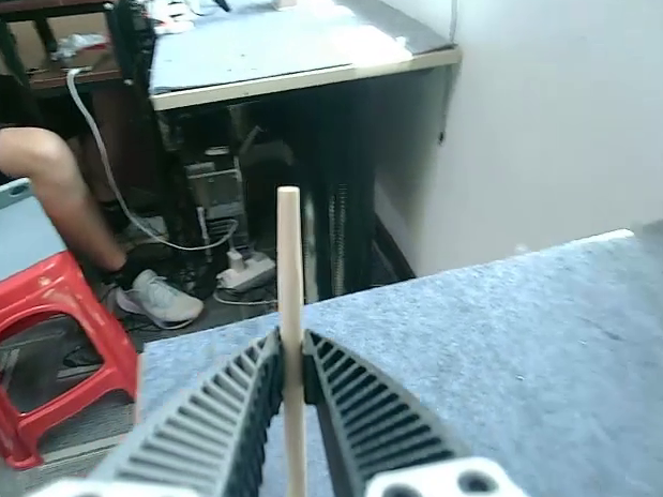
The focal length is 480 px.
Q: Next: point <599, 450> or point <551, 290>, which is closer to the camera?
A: point <599, 450>
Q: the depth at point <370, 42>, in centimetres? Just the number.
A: 89.4
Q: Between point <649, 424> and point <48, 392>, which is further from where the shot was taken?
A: point <48, 392>
